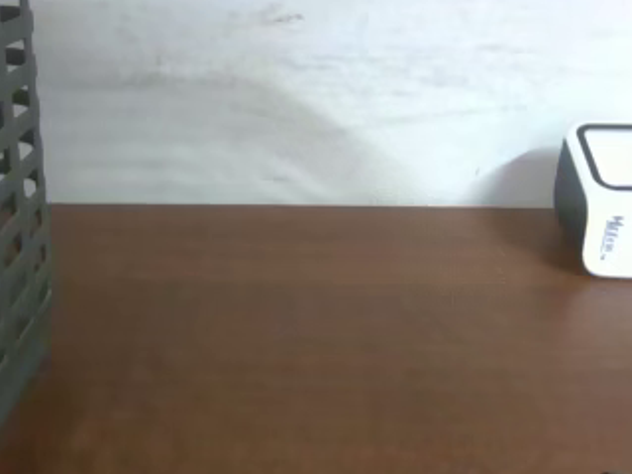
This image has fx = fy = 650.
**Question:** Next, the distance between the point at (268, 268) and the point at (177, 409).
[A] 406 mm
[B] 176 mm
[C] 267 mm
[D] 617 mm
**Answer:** B

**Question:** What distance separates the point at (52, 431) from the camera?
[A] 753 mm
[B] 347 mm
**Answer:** B

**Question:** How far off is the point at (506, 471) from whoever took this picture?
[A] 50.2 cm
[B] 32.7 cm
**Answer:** B

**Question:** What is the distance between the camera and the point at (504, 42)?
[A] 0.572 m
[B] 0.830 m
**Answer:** A

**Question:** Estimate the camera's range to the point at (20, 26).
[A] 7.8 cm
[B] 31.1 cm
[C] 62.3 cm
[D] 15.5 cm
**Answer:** B

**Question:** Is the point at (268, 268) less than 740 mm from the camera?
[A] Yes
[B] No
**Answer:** A

